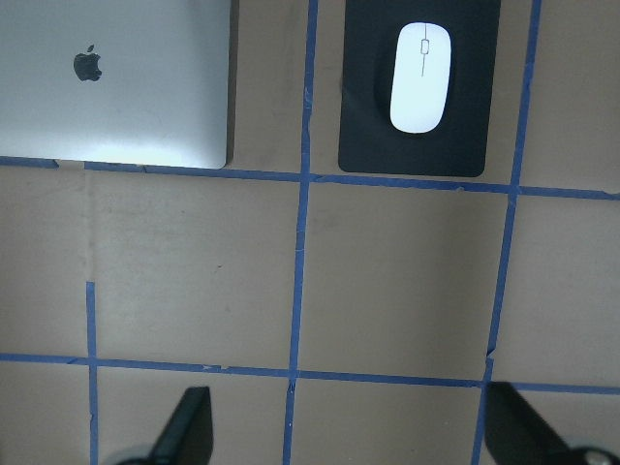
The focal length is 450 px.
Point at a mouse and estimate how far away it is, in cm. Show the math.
Position in the image: (422, 63)
Opposite edges: (414, 132), (427, 24)
Size in the image = √((427 − 414)² + (132 − 24)²) = 109 px
Physical size ≈ 11.1 cm
Depth = focal length × physical size / size in the image = 450 × 11.1 / 109 = 45.8 cm
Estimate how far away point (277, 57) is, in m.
0.490
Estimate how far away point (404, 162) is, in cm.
50.9
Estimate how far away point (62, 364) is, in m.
0.555
